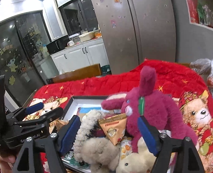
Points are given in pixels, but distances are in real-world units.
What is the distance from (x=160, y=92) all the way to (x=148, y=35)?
999mm

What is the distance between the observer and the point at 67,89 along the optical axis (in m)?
0.42

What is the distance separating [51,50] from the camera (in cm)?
167.7

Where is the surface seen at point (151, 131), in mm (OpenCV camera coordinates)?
(44, 44, 77)

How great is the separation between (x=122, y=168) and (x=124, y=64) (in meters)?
1.18

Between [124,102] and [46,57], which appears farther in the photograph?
[46,57]

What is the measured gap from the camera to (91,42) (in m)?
1.47

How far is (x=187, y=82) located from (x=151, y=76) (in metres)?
0.26

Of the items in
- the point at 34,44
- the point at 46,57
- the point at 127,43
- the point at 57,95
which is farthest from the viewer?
the point at 46,57

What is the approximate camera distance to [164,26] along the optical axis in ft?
2.38

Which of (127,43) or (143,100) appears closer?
(143,100)

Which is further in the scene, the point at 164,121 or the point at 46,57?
the point at 46,57

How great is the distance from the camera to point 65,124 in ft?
0.67

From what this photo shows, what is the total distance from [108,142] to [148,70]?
0.14m

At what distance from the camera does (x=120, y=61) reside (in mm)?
1162

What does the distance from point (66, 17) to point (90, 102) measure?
2.30 meters

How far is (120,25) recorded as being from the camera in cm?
86.6

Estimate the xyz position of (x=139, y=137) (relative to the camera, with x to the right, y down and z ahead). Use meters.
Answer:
(0.054, 0.083, 0.129)

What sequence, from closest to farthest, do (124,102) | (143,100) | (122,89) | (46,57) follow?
(143,100)
(124,102)
(122,89)
(46,57)

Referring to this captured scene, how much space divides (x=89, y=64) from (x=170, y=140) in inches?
70.96

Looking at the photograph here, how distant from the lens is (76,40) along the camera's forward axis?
5.664ft

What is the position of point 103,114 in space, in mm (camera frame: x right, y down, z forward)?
(-7, 57, 182)

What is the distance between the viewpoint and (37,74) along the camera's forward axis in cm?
153.0
